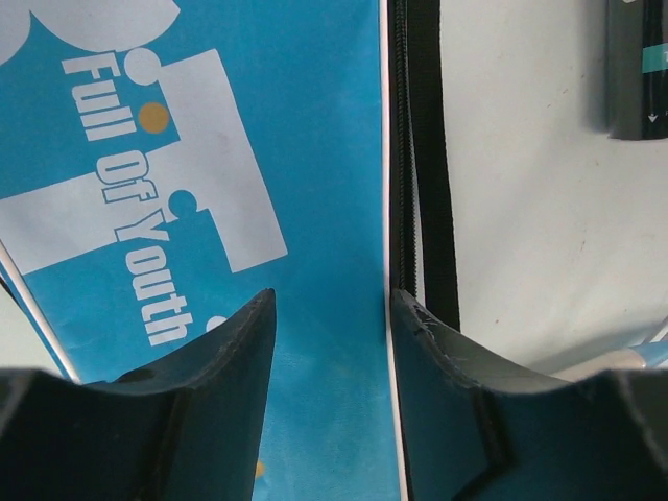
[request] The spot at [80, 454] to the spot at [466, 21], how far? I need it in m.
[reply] 0.260 m
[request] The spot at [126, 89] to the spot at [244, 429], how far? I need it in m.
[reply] 0.151 m
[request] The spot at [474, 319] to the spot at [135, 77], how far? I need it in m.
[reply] 0.247 m
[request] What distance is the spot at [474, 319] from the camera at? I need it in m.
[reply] 0.286 m
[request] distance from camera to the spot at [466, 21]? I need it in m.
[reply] 0.229 m
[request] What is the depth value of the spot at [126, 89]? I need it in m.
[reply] 0.174 m
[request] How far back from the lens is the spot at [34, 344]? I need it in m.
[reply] 0.206 m
